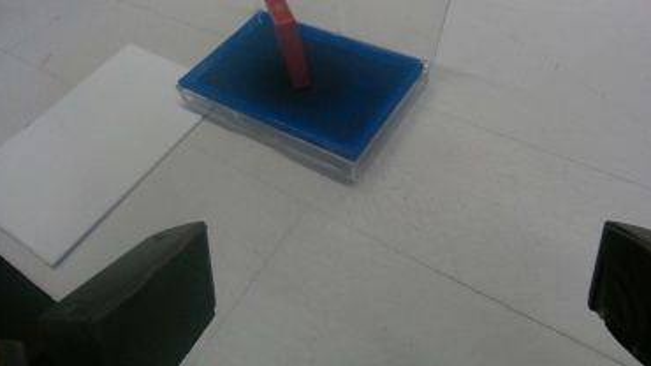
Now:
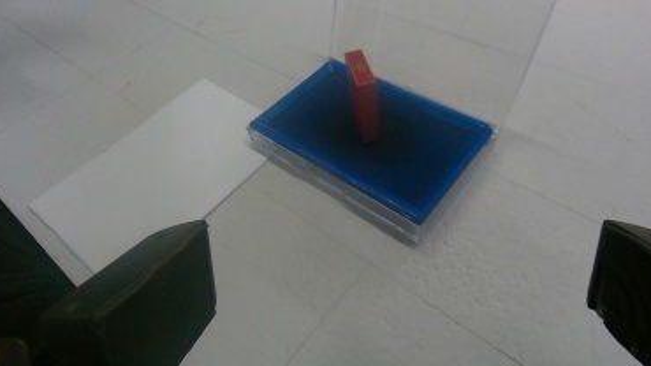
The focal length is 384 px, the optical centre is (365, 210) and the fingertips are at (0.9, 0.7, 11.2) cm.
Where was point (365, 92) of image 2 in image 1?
[286, 32]
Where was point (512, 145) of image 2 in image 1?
[446, 80]
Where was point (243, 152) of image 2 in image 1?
[176, 112]
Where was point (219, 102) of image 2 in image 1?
[147, 66]
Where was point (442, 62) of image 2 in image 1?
[370, 3]
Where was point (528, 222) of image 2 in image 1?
[462, 151]
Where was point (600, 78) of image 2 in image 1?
[530, 9]
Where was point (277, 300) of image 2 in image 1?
[219, 250]
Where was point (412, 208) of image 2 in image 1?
[347, 146]
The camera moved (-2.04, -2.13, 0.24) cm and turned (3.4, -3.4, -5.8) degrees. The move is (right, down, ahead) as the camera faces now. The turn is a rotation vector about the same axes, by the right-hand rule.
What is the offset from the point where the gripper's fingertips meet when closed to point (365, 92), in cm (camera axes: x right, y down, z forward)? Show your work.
Same point in image 1: (286, 32)
Lens distortion: small
Without the rotation = (286, 32) rotated by (-3.4, 3.4, 5.8) degrees = (328, 55)
Parallax in x = 328 - 365 = -37 px
Pixels from centre = 328 - 365 = -37 px
Depth = (focal length * move right - pixels from centre * move ahead) / parallax = (384 * (-2.04) - (-37) * 0.24) / (-37) = (-783.36 - (-8.88)) / (-37) = -774.48 / (-37) = 20.9 cm
Right of the camera = (x - centre x) * depth / focal length = (365 - 365) * 20.9 / 384 = 0.0 cm
Down from the camera = (y - centre y) * depth / focal length = (92 - 210) * 20.9 / 384 = -6.4 cm
Offset = (right, down, depth) - fingertips = (0.0, -6.4, 20.9) - (0.9, 0.7, 11.2) = (-0.9, -7.1, 9.7) cm
Between the fingers? no
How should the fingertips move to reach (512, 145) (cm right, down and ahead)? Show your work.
Same point in image 1: (446, 80)
Lens distortion: small
Without the rotation = (446, 80) rotated by (-3.4, 3.4, 5.8) degrees = (480, 113)
Parallax in x = 480 - 512 = -32 px
Pixels from centre = 480 - 365 = 115 px
Depth = (focal length * move right - pixels from centre * move ahead) / parallax = (384 * (-2.04) - 115 * 0.24) / (-32) = (-783.36 - 27.6) / (-32) = -810.96 / (-32) = 25.3 cm
Right of the camera = (x - centre x) * depth / focal length = (512 - 365) * 25.3 / 384 = 9.7 cm
Down from the camera = (y - centre y) * depth / focal length = (145 - 210) * 25.3 / 384 = -4.3 cm
Offset = (right, down, depth) - fingertips = (9.7, -4.3, 25.3) - (0.9, 0.7, 11.2) = (8.8, -5.0, 14.1) cm
Between the fingers? no
